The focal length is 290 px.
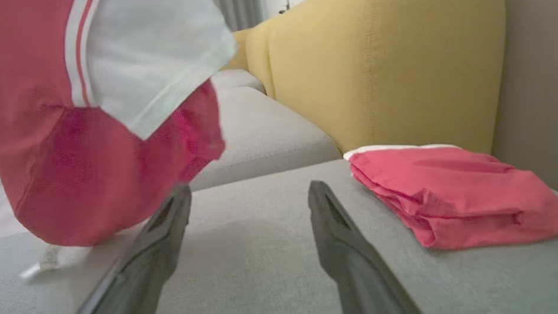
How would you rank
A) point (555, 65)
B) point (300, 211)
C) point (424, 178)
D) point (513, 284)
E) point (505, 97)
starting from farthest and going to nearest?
1. point (505, 97)
2. point (555, 65)
3. point (300, 211)
4. point (424, 178)
5. point (513, 284)

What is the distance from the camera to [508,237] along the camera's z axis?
267 mm

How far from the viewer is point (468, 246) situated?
264mm

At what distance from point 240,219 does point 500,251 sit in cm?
24.8

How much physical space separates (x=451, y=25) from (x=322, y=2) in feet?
1.048

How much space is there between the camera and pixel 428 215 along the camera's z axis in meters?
0.274

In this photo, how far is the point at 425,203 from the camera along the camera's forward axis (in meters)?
0.274

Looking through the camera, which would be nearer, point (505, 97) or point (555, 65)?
point (555, 65)

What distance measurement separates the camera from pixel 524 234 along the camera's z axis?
0.876 ft

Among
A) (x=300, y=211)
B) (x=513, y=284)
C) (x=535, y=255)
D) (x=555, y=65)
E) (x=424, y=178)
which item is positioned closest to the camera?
(x=513, y=284)

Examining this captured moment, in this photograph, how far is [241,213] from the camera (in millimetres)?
356

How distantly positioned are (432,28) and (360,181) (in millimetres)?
377

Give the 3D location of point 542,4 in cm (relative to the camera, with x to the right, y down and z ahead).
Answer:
(45.6, -26.4, 54.2)

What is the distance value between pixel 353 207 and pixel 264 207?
0.343 ft

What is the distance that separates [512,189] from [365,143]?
1.205ft

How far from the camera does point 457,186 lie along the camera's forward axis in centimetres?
30.1

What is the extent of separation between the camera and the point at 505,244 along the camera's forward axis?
26.6cm

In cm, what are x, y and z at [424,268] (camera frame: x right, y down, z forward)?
(11.9, 9.2, 24.9)

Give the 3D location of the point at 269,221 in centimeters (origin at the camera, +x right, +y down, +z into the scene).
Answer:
(-1.1, 7.4, 33.3)

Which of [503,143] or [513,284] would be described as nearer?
[513,284]

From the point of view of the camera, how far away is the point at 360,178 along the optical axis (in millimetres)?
361

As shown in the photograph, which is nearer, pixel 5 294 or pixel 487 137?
pixel 5 294

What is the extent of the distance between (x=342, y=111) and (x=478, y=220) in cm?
45.4
